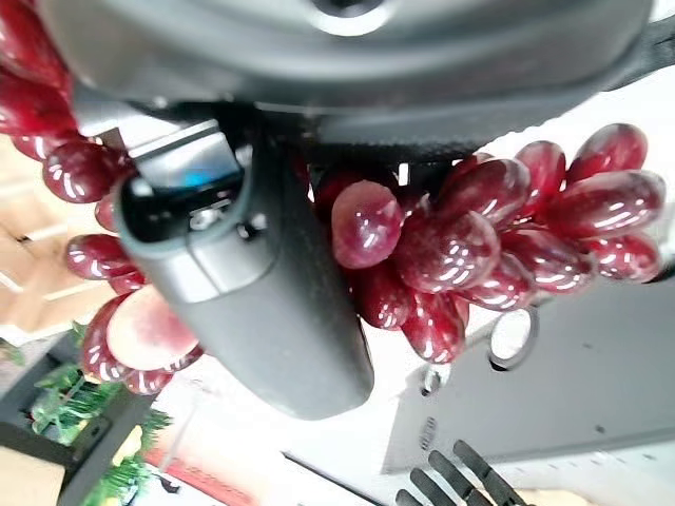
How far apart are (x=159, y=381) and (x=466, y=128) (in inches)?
4.42

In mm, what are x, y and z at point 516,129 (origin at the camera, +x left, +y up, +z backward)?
(-35, 26, -63)

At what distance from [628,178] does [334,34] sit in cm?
9.0

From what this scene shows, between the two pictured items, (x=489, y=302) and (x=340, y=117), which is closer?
(x=340, y=117)

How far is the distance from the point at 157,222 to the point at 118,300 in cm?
5.5

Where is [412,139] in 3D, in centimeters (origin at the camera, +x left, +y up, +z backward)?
(-1.6, 2.6, -6.7)

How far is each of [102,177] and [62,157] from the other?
11 mm

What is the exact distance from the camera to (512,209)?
0.088 m

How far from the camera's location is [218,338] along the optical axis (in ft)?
0.224

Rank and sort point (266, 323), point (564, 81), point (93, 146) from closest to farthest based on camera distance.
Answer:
point (564, 81) < point (266, 323) < point (93, 146)

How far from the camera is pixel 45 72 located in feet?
0.274

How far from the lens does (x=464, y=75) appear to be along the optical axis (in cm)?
4.6

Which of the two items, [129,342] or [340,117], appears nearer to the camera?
[340,117]

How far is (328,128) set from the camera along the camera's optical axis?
62mm

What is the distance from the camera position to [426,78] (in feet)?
0.153

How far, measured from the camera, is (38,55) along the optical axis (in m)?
0.079

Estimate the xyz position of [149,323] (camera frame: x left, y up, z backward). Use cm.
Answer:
(4.7, -1.5, -8.0)

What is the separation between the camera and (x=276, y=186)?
0.062m

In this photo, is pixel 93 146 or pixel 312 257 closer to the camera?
pixel 312 257

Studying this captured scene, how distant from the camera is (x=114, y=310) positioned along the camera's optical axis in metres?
0.096

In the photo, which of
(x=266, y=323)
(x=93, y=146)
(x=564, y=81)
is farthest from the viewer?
(x=93, y=146)

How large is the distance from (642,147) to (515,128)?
70 millimetres

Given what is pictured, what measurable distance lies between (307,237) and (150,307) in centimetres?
4.6
